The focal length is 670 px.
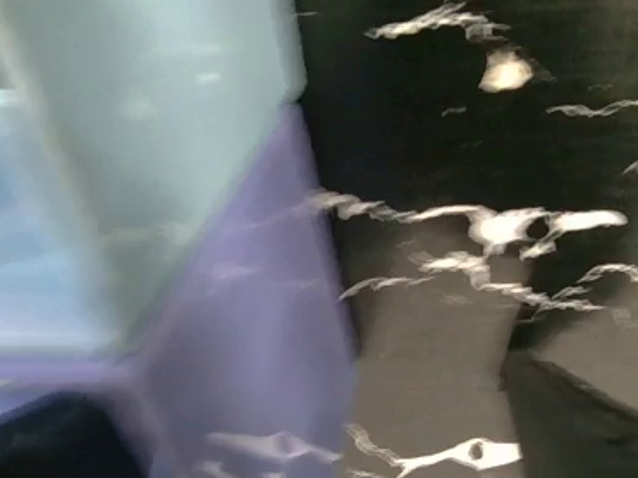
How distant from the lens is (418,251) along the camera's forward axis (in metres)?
0.140

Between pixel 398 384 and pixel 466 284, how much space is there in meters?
0.035

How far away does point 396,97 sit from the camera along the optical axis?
12.4 centimetres

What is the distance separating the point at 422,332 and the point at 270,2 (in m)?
0.077

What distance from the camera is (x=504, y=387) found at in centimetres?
15.4

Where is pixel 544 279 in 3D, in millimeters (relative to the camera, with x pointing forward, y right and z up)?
(136, 47, -8)

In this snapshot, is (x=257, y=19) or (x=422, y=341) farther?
(x=422, y=341)

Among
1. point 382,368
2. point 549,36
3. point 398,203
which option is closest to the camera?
point 549,36

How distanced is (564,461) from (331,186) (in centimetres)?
6.8

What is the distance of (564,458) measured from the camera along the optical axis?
11.1 cm

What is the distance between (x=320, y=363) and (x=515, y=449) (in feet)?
0.195

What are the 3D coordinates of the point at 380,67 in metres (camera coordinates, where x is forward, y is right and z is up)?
(0.122, 0.011, 0.031)

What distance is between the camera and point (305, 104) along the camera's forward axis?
12.9 cm

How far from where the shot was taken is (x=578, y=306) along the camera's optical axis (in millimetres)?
138

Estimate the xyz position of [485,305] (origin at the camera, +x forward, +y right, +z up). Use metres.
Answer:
(0.143, 0.036, -0.014)

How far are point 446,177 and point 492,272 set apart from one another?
0.024 m

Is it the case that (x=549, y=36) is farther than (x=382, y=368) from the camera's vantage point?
No

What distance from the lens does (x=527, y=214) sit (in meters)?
0.130

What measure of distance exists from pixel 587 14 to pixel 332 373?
0.291 feet

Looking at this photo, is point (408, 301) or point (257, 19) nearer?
point (257, 19)

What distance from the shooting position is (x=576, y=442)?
105mm

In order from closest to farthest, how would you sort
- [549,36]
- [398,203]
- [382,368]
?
[549,36]
[398,203]
[382,368]

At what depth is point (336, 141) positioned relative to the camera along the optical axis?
0.432 ft
